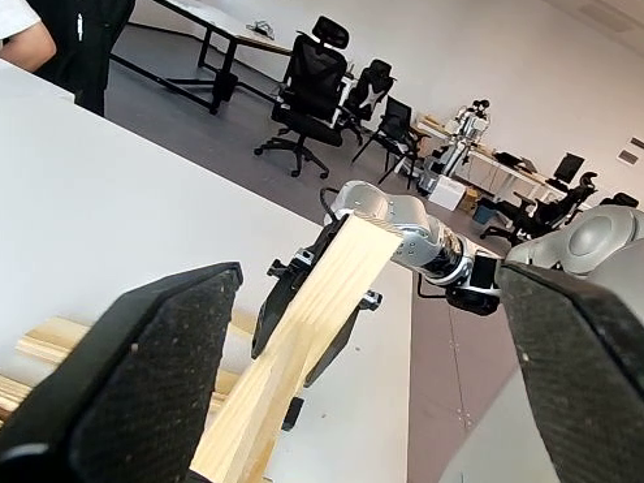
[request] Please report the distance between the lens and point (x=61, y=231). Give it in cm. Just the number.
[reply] 49
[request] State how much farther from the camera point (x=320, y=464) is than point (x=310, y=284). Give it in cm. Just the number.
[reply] 11
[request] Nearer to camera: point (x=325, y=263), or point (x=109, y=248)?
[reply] point (x=325, y=263)
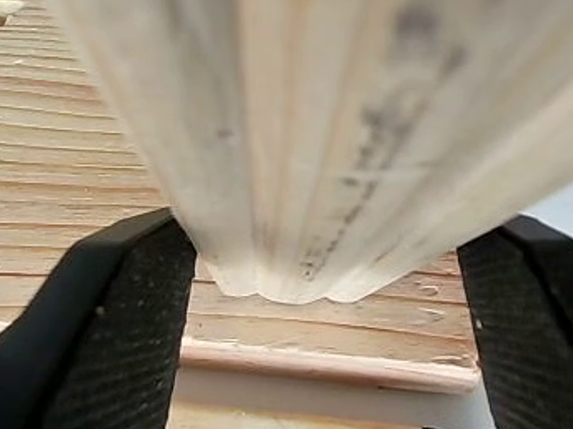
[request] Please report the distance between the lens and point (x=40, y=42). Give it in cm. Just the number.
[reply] 17
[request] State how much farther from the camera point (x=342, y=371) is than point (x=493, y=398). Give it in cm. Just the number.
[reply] 5
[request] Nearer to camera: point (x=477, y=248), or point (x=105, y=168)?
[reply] point (x=477, y=248)
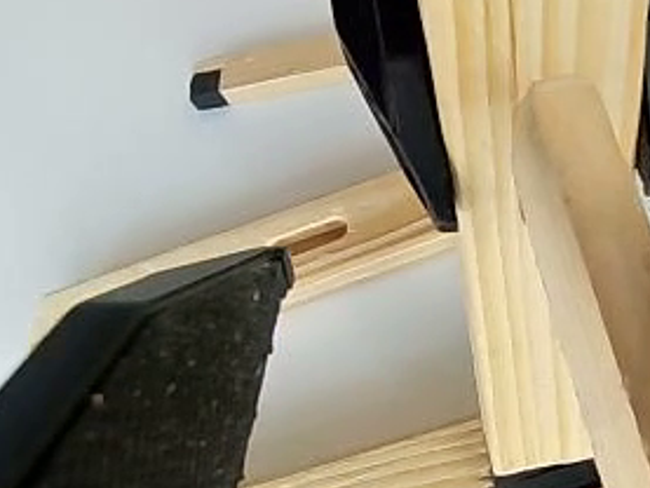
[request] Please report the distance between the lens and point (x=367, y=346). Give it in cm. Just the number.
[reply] 27
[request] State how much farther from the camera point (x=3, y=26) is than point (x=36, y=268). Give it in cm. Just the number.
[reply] 10
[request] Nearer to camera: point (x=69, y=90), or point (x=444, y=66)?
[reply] point (x=444, y=66)
